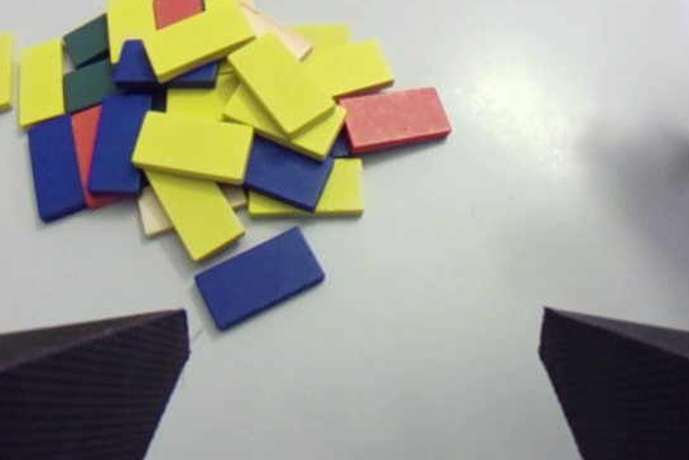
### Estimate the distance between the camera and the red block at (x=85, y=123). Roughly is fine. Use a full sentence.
The camera sees the red block at (x=85, y=123) at a depth of 0.21 m.

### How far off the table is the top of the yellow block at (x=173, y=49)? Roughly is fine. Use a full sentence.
The top of the yellow block at (x=173, y=49) is 0.02 m above the table.

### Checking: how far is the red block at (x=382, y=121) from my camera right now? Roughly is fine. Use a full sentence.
The red block at (x=382, y=121) is at a depth of 0.22 m.

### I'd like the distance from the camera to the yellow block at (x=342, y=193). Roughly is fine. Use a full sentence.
In this image, the depth of the yellow block at (x=342, y=193) is roughly 0.21 m.

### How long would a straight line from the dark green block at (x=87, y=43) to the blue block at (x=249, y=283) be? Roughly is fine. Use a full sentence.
The real-world distance between the dark green block at (x=87, y=43) and the blue block at (x=249, y=283) is approximately 0.13 m.

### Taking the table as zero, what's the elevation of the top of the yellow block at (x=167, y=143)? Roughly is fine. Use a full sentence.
Measured up from the table, the highest point of the yellow block at (x=167, y=143) is at 0.02 m.

